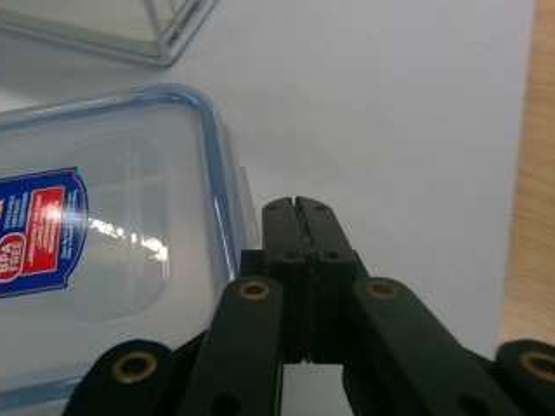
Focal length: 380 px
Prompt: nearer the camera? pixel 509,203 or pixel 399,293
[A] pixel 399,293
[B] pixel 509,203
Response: [A]

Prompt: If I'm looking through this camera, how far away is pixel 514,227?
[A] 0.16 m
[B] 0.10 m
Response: [A]

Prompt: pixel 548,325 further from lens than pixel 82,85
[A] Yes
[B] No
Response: [B]

